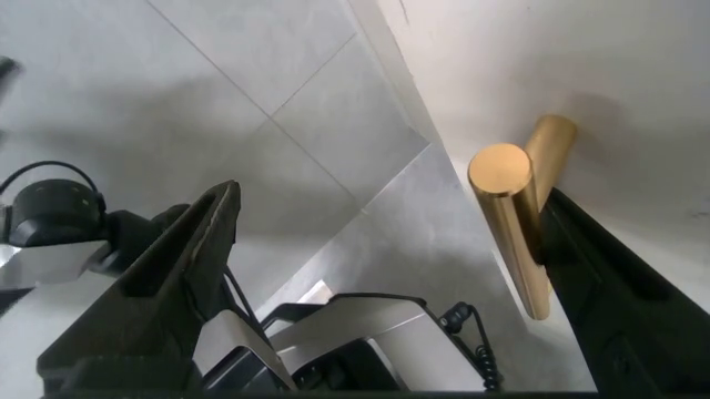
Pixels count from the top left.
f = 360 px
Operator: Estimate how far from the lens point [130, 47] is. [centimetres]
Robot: 46.4 cm
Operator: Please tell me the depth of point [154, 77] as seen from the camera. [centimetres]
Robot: 49.8 cm
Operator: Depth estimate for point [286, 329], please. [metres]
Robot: 0.681 m
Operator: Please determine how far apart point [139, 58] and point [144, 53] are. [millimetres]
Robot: 10 mm
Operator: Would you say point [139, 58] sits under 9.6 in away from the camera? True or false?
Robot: false
